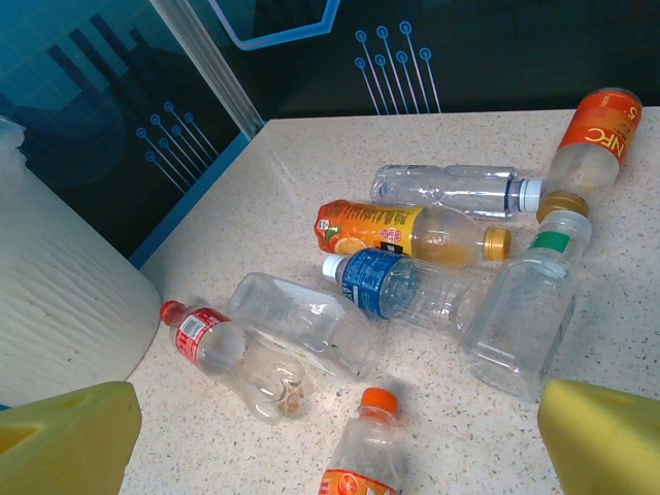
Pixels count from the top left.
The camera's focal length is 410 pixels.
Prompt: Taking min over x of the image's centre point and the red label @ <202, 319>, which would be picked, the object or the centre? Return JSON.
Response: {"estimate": "the object"}

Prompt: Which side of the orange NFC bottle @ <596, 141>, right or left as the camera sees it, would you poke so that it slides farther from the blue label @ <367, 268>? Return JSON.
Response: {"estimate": "left"}

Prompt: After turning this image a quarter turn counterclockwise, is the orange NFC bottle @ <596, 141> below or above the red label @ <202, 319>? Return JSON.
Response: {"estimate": "above"}

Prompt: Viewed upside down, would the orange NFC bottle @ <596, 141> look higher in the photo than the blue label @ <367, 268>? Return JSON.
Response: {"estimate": "no"}

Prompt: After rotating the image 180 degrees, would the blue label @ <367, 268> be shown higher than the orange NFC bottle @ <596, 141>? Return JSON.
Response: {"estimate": "yes"}

